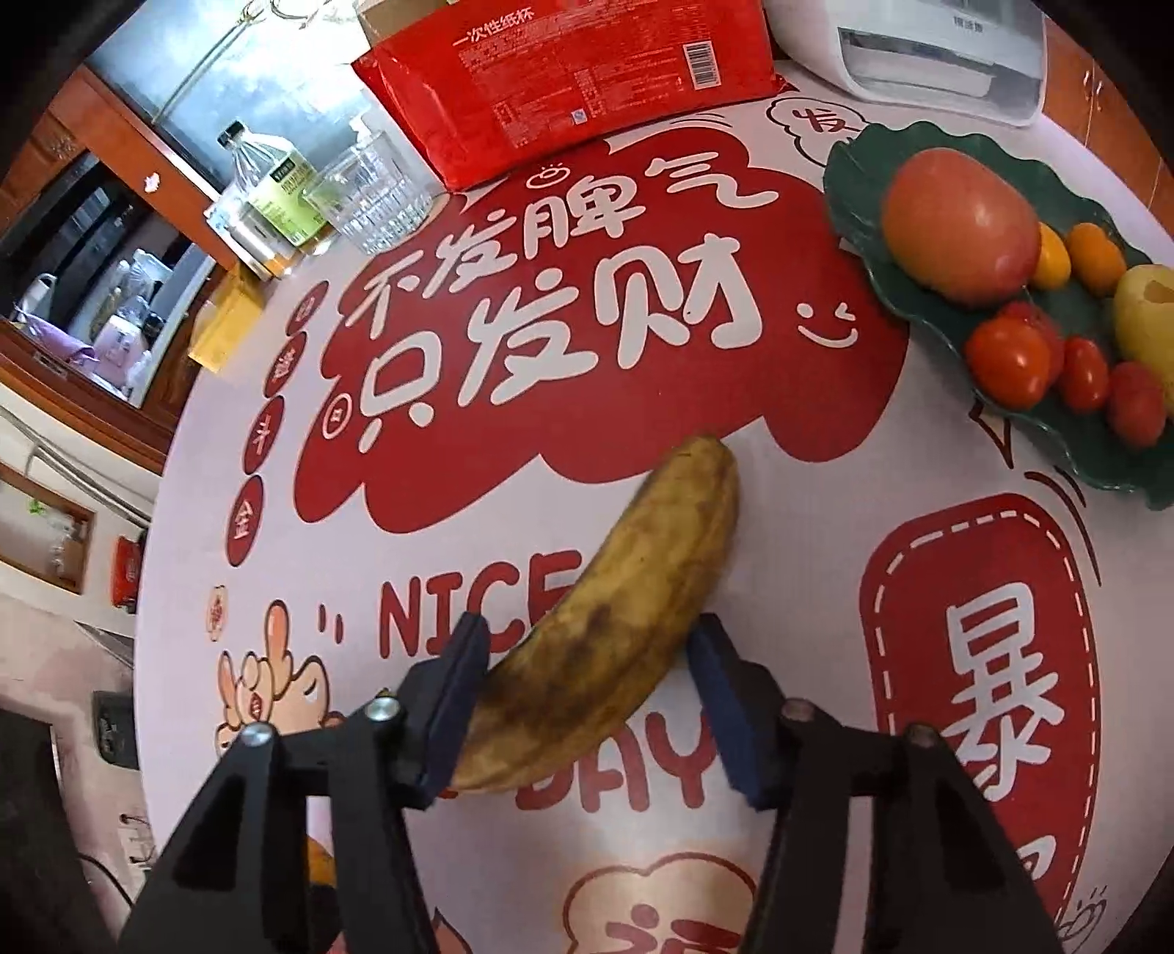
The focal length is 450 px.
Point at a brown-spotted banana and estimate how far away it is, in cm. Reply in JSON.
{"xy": [601, 650], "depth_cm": 10.2}
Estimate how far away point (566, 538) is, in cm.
15.2
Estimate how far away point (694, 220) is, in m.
0.187
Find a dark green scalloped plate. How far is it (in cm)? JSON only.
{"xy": [862, 166], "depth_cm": 14.0}
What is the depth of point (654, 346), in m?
0.167
